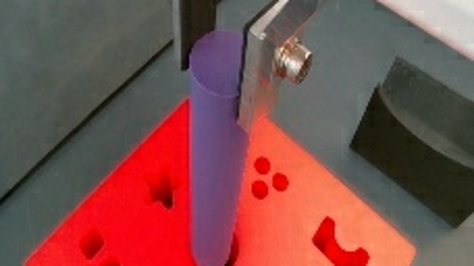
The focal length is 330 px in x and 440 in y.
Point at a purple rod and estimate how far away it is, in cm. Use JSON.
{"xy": [219, 146], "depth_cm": 16.0}
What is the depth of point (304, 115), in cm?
40.2
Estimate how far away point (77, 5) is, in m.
0.38
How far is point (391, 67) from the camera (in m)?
0.40
